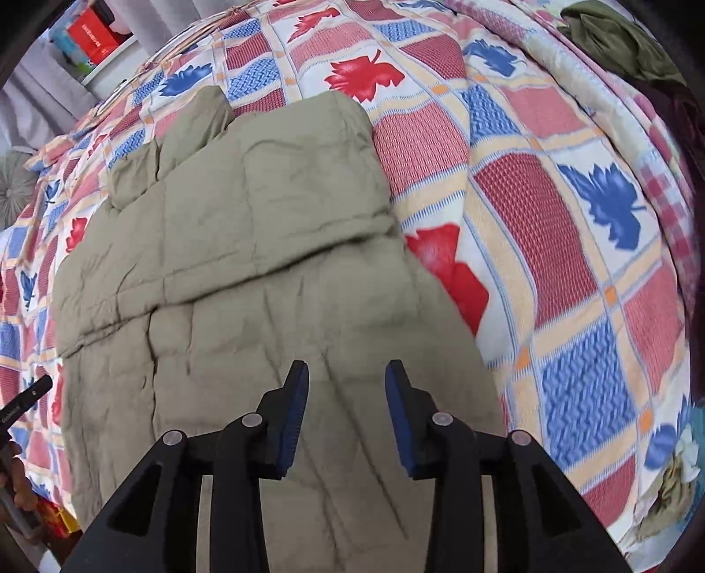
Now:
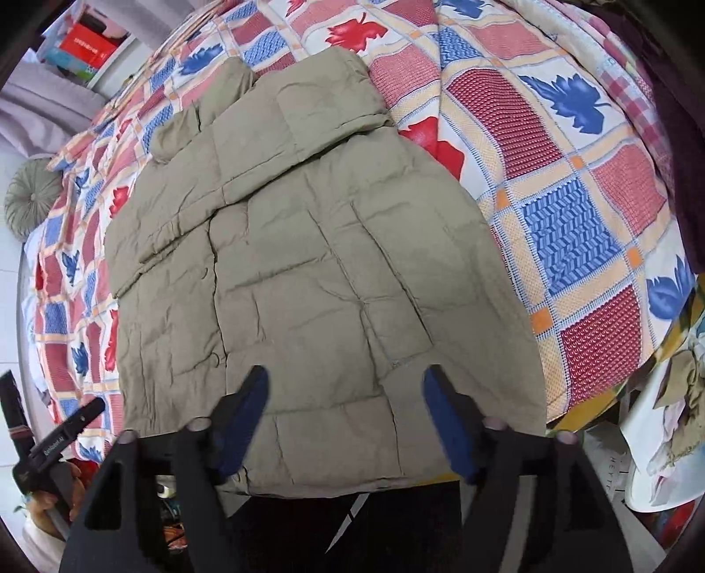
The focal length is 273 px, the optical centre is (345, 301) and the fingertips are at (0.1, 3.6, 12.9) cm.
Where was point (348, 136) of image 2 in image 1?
[332, 246]
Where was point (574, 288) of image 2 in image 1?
[576, 466]
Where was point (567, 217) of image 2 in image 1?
[589, 377]
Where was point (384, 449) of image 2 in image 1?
out of view
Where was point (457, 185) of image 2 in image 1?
[471, 345]
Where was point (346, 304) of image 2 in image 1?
[307, 490]
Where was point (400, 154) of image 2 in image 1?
[403, 289]
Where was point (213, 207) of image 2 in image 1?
[153, 302]
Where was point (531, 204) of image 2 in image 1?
[554, 362]
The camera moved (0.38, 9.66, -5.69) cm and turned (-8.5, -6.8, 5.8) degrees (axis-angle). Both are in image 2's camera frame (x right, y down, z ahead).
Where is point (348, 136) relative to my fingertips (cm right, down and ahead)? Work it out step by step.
In image 1: (332, 246)
Lens distortion: too large to triangulate
Depth ≈ 23.5 cm
Right of the camera ≈ 0.3 cm
Down from the camera ≈ -16.3 cm
From the fingertips = (right, down, depth) - fingertips = (0.3, -16.3, 23.5) - (0.1, 3.6, 12.9) = (0.2, -19.9, 10.6) cm
Is that point where the fingertips would close? no
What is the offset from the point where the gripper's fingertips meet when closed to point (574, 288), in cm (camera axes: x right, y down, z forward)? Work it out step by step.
In image 1: (576, 466)
Lens distortion: too large to triangulate
Depth ≈ 16.6 cm
Right of the camera ≈ 19.0 cm
Down from the camera ≈ -1.0 cm
From the fingertips = (right, down, depth) - fingertips = (19.0, -1.0, 16.6) - (0.1, 3.6, 12.9) = (18.9, -4.6, 3.7) cm
Is that point where the fingertips would close? no
